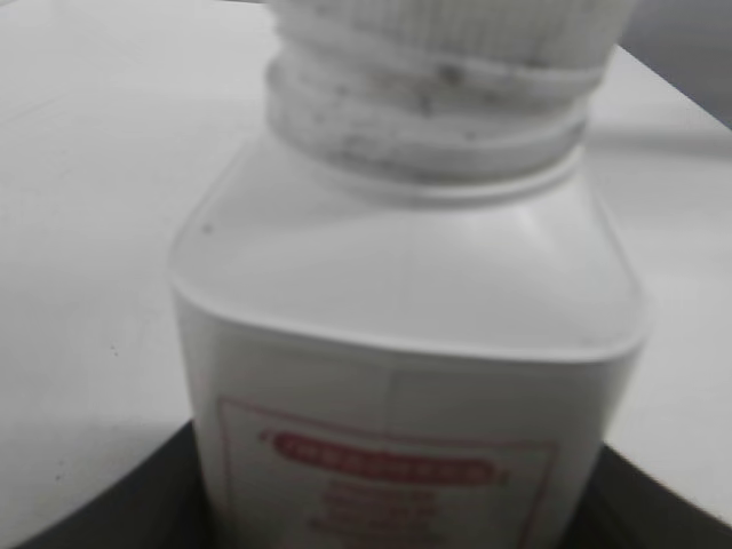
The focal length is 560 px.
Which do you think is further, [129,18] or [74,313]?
[129,18]

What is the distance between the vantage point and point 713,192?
0.291 metres

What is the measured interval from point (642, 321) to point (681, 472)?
0.212 ft

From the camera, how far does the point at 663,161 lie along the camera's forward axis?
0.321m

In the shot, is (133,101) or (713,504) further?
(133,101)

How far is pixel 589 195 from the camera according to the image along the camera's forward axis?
0.277 m

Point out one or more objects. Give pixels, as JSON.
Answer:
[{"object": "bottle", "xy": [400, 344]}, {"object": "pink-red label", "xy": [389, 459]}, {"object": "cap", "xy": [445, 29]}]

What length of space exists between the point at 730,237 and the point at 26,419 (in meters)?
0.278

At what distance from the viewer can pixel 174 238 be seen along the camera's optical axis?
21.8cm

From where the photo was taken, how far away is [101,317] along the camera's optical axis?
0.180m

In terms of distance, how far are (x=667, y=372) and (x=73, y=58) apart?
406mm

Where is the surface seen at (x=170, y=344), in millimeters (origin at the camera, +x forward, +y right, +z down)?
(171, -59, 27)

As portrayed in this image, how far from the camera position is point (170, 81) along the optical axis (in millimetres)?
376

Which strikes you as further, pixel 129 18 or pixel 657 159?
pixel 129 18

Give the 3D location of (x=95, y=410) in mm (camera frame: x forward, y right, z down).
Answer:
(149, -71, 41)

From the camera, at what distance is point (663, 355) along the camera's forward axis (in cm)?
18.7

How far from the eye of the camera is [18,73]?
36.1 centimetres

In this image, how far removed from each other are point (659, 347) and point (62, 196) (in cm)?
24.0
